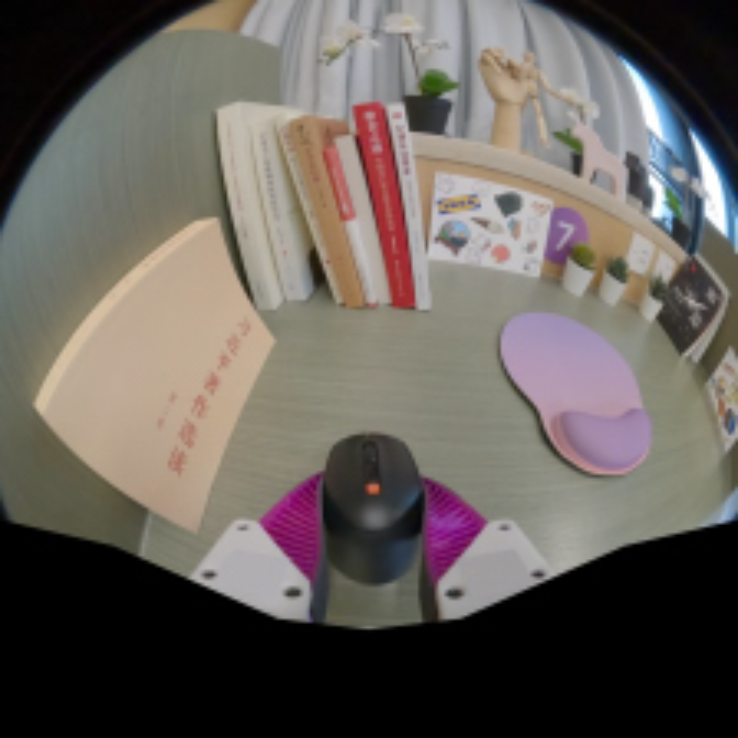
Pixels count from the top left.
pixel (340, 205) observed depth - 26 centimeters
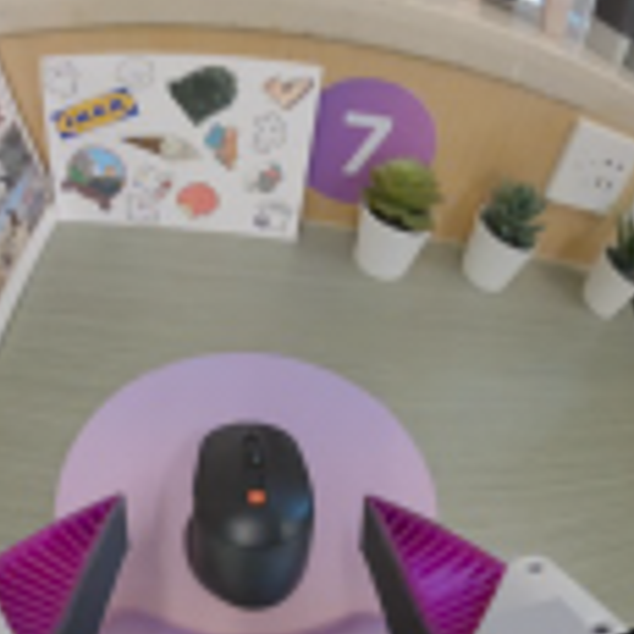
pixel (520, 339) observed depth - 40 centimeters
